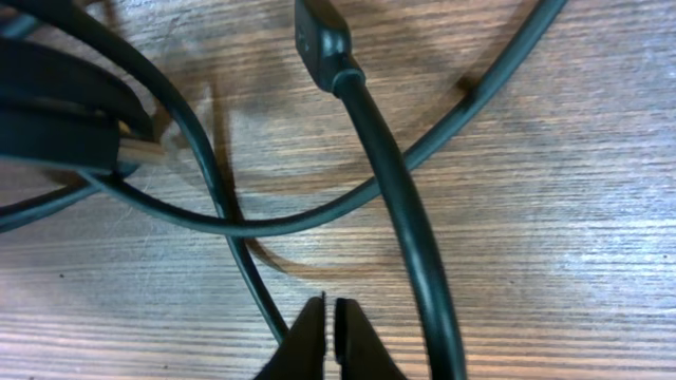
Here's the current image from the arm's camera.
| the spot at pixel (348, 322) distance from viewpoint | 0.076 metres |
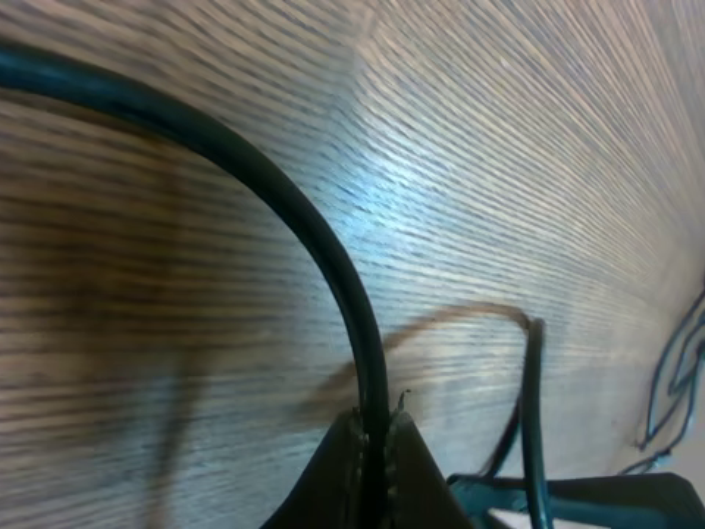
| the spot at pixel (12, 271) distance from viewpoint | 0.071 metres |
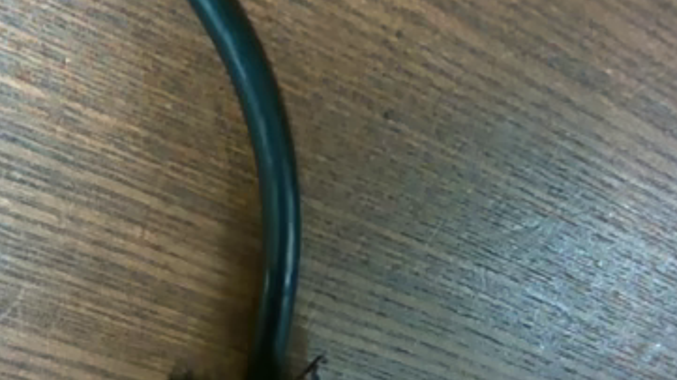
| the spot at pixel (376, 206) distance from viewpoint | 0.094 metres |
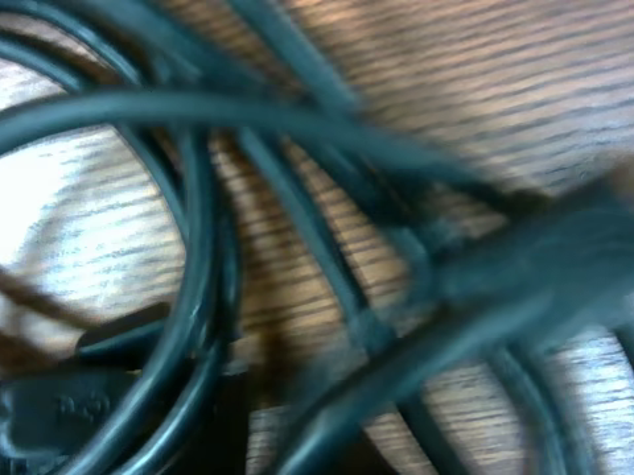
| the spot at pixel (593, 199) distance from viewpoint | 0.083 metres |
